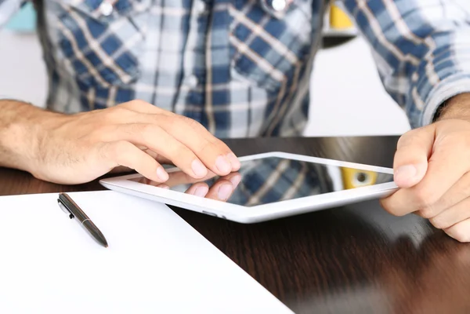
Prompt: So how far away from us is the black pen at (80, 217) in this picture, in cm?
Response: ~70.2cm.

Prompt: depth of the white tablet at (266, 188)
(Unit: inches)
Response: ~28.8in.

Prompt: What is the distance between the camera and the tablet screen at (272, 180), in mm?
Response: ~763mm.

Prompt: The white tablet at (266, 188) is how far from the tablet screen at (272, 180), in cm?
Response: ~3.4cm.

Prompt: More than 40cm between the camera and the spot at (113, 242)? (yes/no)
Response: Yes.

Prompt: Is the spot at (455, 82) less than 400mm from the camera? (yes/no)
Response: No.

